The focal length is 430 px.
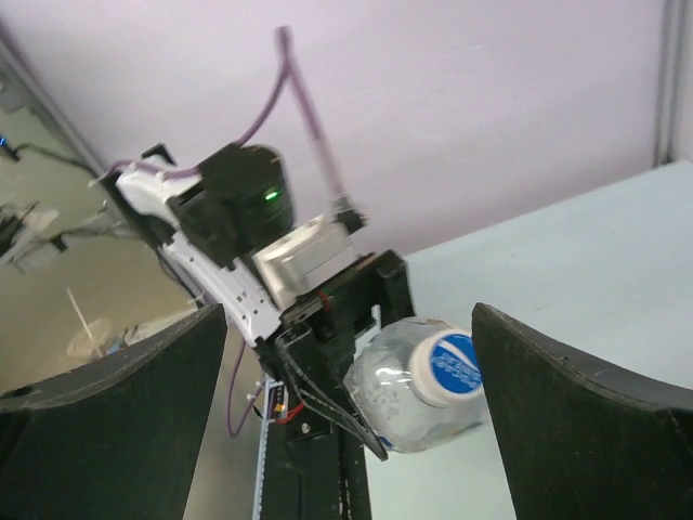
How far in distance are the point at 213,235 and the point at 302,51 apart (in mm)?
495

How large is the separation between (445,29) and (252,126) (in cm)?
36.5

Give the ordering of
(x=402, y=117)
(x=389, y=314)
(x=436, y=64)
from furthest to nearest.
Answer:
(x=402, y=117) > (x=436, y=64) > (x=389, y=314)

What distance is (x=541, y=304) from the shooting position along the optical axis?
670 millimetres

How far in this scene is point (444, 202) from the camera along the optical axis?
35.05 inches

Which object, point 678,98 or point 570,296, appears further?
point 678,98

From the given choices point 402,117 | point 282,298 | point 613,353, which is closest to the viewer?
point 282,298

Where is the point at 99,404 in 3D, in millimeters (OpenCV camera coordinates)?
(-45, 25, 75)

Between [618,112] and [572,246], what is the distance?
0.964ft

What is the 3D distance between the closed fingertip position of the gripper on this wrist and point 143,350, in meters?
0.069

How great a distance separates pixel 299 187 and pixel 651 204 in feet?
2.128

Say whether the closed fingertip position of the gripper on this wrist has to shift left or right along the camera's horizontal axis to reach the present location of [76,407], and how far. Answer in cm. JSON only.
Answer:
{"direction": "left", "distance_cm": 4.4}

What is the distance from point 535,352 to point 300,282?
182 mm

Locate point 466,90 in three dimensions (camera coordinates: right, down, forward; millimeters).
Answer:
(207, -310, 757)

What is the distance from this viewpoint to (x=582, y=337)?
60.2 cm

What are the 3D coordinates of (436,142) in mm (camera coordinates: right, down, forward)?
(164, -231, 812)

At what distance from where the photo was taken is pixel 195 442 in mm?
120

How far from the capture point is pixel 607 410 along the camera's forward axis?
7.0cm

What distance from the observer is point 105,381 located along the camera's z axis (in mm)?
81

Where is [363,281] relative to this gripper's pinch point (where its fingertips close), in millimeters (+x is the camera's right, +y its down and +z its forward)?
(10, -4, 156)

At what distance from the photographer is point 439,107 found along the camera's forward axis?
2.534ft

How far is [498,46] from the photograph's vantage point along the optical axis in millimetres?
717

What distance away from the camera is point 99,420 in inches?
2.96

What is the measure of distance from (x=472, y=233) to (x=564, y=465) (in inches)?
32.49

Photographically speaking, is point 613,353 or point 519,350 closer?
point 519,350

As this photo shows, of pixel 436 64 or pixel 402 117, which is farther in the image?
pixel 402 117

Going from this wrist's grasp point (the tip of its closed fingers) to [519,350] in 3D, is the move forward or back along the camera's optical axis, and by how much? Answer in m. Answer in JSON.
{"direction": "back", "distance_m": 0.042}
